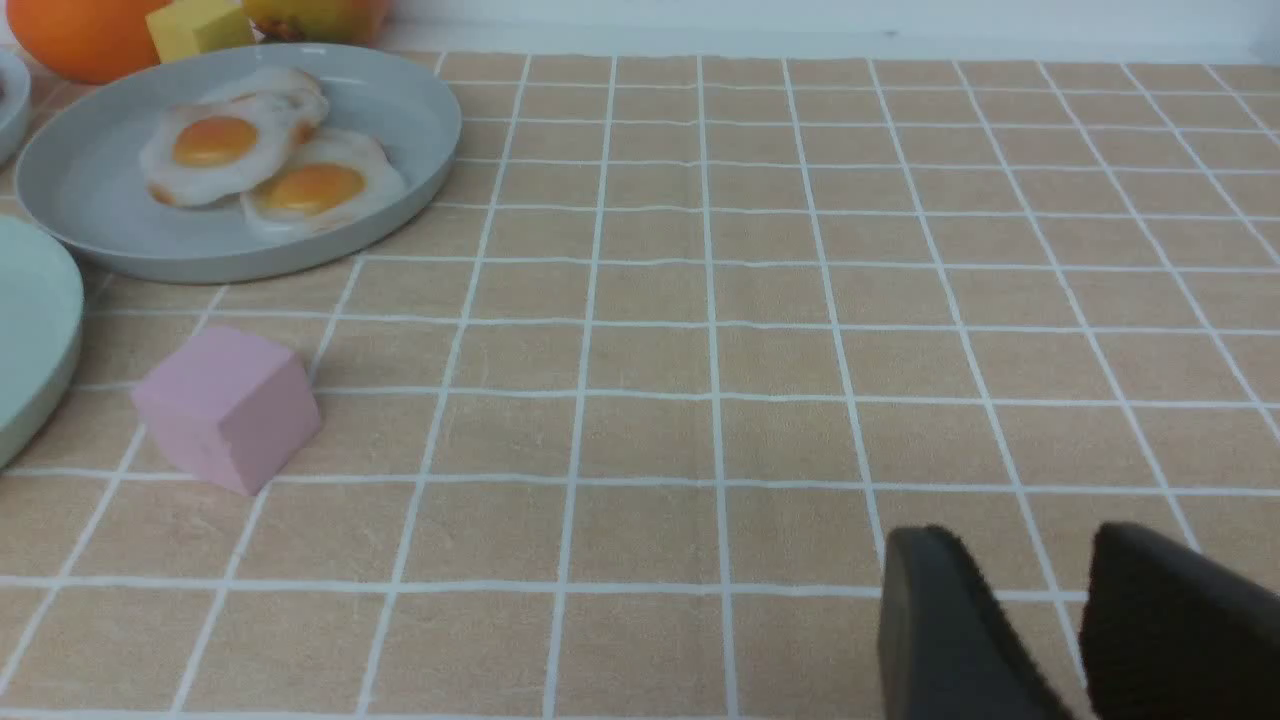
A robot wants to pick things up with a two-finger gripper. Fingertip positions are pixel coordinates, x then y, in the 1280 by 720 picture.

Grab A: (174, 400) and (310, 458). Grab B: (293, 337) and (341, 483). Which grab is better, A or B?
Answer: A

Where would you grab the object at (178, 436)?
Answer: [[92, 450], [382, 398]]

